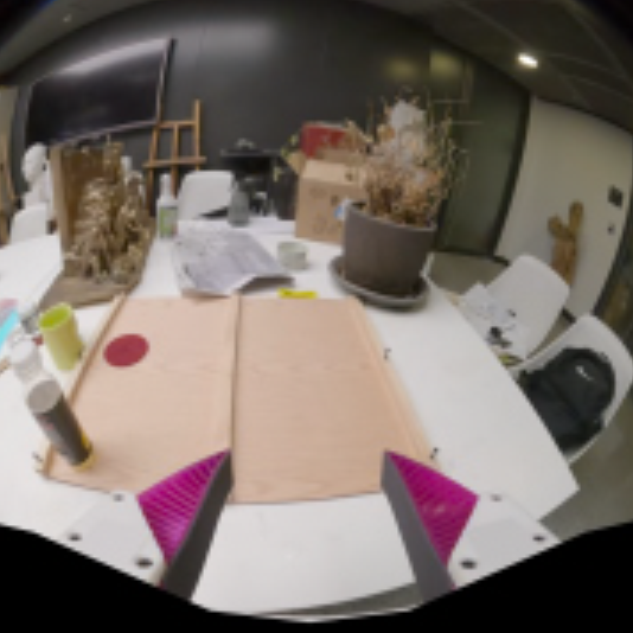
- Quick check: how far is pixel (x=506, y=392) from the dry plant located at (x=403, y=165)? A rough figure will do.
- 0.57 meters.
- What is the Euclidean distance between the tan mat located at (x=268, y=389) and the dark pot located at (x=385, y=257)? A rough figure will do.
- 0.40 meters.
- distance camera the dry plant located at (x=403, y=165)
A rough figure will do.
- 0.68 meters.
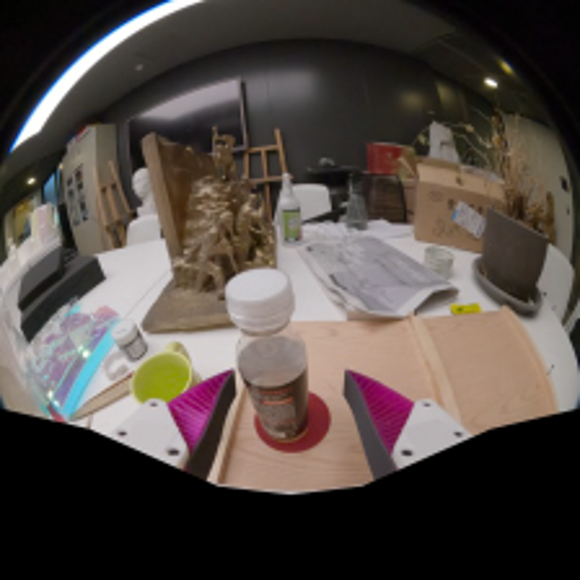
- Quick check: how far is the lime-green cup located at (x=161, y=376) from pixel (x=203, y=327)? A rough figure will do.
- 0.18 meters.
- What is the Euclidean distance between the light wooden board located at (x=384, y=350) and the round red coaster located at (x=319, y=428)? A rough figure will do.
- 0.16 meters.
- distance camera the small bottle located at (x=270, y=363)
A rough figure will do.
- 0.14 meters.
